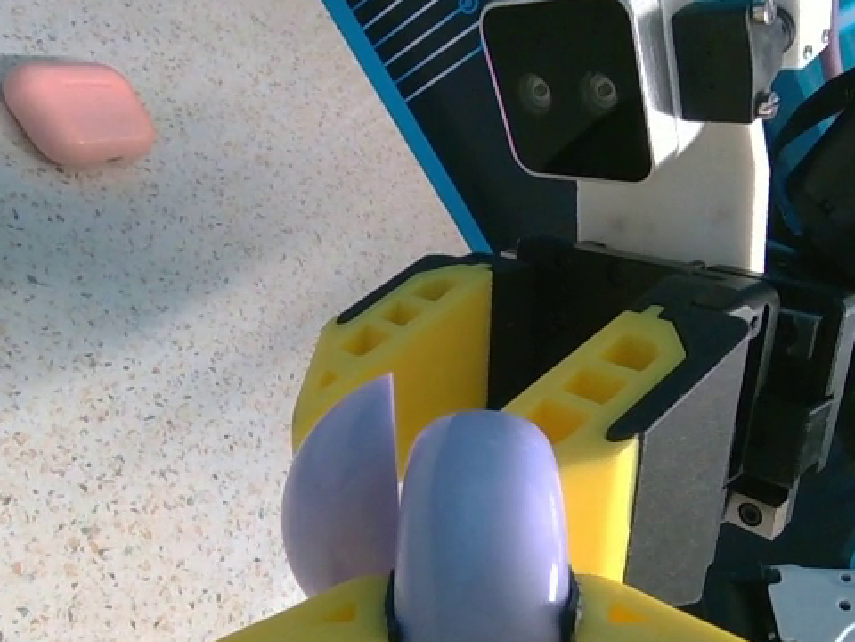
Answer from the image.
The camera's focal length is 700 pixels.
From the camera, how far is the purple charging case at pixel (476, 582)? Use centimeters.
7.1 cm
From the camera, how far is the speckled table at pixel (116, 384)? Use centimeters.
27.8 cm
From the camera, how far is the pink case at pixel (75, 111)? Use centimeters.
28.6 cm
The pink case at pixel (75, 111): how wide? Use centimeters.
5.6 cm
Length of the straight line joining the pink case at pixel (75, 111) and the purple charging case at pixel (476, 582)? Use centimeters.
30.0 cm
